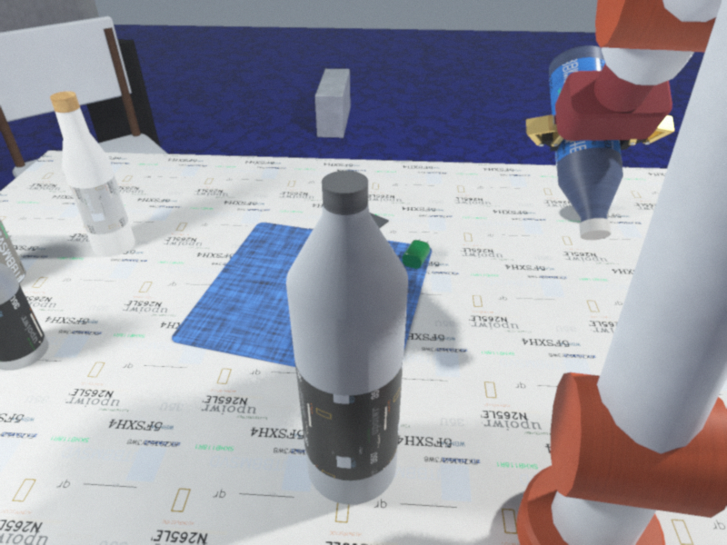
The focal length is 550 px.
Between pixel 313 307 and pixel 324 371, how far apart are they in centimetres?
5.8

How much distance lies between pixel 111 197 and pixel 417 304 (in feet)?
1.478

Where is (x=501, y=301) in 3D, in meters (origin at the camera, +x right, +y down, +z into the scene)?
(0.183, 0.038, 0.730)

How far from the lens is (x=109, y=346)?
2.182ft

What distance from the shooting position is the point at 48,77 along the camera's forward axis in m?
1.699

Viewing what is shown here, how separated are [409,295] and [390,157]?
7.188 ft

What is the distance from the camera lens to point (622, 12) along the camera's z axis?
366 millimetres

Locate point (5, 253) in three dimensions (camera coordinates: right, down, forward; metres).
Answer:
(-0.474, -0.025, 0.726)

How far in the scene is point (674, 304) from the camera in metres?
0.299

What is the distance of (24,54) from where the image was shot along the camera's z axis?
1631mm

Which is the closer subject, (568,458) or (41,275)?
(568,458)

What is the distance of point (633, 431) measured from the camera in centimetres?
34.8

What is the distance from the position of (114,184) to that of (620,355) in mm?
687

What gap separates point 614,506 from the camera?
1.271ft

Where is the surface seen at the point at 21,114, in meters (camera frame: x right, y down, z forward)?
(-1.062, -0.490, 1.702)

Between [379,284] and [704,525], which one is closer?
[379,284]

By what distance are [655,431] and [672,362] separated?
5.5 centimetres

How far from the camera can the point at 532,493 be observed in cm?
47.6

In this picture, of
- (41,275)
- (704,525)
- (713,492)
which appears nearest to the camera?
(713,492)

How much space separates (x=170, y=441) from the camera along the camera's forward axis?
559 mm

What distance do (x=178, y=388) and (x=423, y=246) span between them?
37.9cm

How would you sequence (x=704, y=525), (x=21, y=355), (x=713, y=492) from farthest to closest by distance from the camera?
(x=21, y=355), (x=704, y=525), (x=713, y=492)
